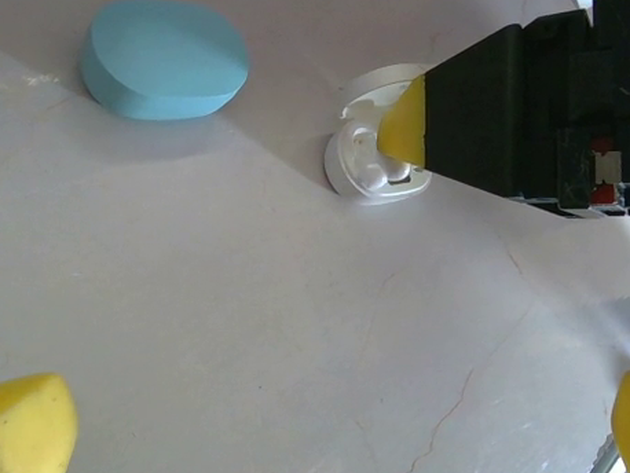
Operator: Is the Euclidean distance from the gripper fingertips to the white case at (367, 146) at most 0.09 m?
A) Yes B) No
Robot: B
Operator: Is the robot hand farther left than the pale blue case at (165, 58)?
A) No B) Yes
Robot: A
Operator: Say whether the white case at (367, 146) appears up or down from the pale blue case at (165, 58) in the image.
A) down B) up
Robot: A
